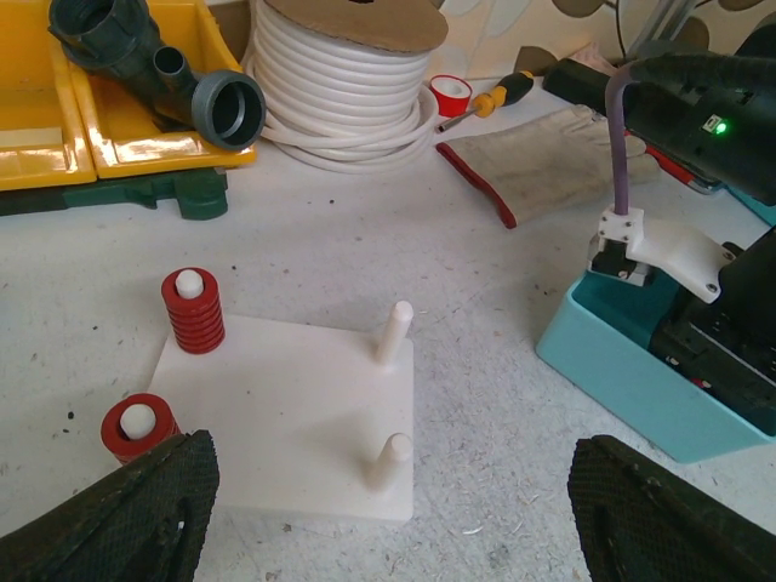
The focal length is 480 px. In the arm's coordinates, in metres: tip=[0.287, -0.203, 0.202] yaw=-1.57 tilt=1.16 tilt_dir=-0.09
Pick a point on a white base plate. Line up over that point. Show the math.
White base plate: pixel (297, 405)
Spot straight below the gripper: below the picture
Gap right in the picture ~ -0.029 m
Gap up in the picture ~ 0.100 m
Picture right, in the arm's axes = (cos(yaw), sin(yaw)) = (cos(-1.57), sin(-1.57)) = (0.001, -1.000)
Picture up, in the arm's axes = (-sin(yaw), cos(yaw)) = (1.000, 0.001)
Move = gap right * picture right + gap up * picture up = -0.029 * (0.001, -1.000) + 0.100 * (1.000, 0.001) = (0.100, 0.029) m
New position = tip + move = (0.287, -0.203) + (0.100, 0.029) = (0.387, -0.174) m
Distance to move = sqrt(0.100**2 + 0.029**2) = 0.104 m
Lined up before the move (within 0.02 m)? 0.104 >= 0.02, so no
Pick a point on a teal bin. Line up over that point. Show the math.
Teal bin: pixel (594, 342)
Spot straight below the gripper: below the picture
Gap right in the picture ~ 0.159 m
Gap up in the picture ~ 0.145 m
Picture right, in the arm's axes = (cos(yaw), sin(yaw)) = (cos(-1.57), sin(-1.57)) = (0.001, -1.000)
Picture up, in the arm's axes = (-sin(yaw), cos(yaw)) = (1.000, 0.001)
Move = gap right * picture right + gap up * picture up = 0.159 * (0.001, -1.000) + 0.145 * (1.000, 0.001) = (0.145, -0.159) m
New position = tip + move = (0.287, -0.203) + (0.145, -0.159) = (0.432, -0.362) m
Distance to move = sqrt(0.145**2 + (-0.159)**2) = 0.215 m
Lined up before the move (within 0.02 m)? 0.215 >= 0.02, so no
